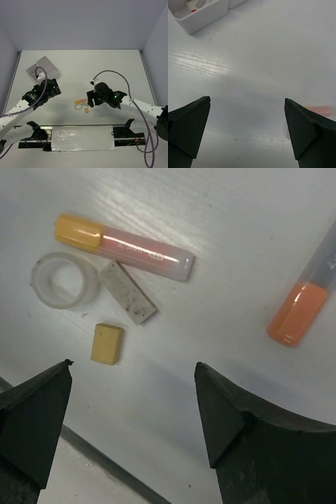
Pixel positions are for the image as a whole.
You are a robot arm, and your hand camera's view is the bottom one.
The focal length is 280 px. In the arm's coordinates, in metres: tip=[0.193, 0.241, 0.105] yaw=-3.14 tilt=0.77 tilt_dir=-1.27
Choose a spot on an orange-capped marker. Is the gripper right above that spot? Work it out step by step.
Orange-capped marker: at (322, 252)
Spot straight below the gripper: (165, 342)
Error right in the image ≈ 0.109 m
Error up in the image ≈ 0.069 m
Image right, in the arm's axes = (cos(yaw), sin(yaw)) = (cos(-3.14), sin(-3.14)) = (-1.000, -0.002)
Image up, in the arm's axes = (-sin(yaw), cos(yaw)) = (0.002, -1.000)
Move = error right × image right + error up × image up = 0.109 × (-1.000, -0.002) + 0.069 × (0.002, -1.000) = (-0.109, -0.069) m
New position = tip + move = (0.193, 0.241) + (-0.109, -0.069) = (0.084, 0.172) m
Length of the move = √((-0.109)² + (-0.069)²) = 0.129 m
Lined up (within 0.02 m)? 0.129 ≥ 0.02, so no
